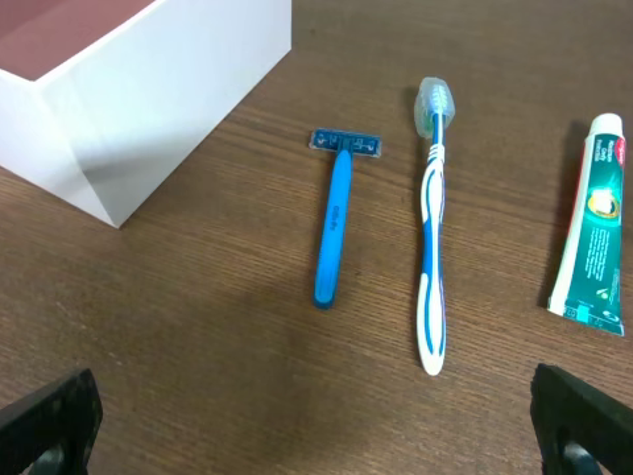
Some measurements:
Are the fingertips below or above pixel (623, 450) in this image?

In the image, the fingertips are above pixel (623, 450).

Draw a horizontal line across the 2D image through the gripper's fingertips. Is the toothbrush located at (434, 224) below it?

No.

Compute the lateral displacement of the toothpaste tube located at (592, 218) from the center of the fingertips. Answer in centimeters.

Probably 15.2 centimeters to the right.

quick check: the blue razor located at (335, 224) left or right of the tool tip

Right, judging by the image.

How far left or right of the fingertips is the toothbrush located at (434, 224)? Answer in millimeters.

Probably 68 millimeters to the right.

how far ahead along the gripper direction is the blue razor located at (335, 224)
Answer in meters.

Around 0.132 meters to go.

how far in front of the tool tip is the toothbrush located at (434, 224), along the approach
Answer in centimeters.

13.8 centimeters.

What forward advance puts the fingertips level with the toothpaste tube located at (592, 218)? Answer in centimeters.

Roughly 13.8 centimeters ahead of the tips.

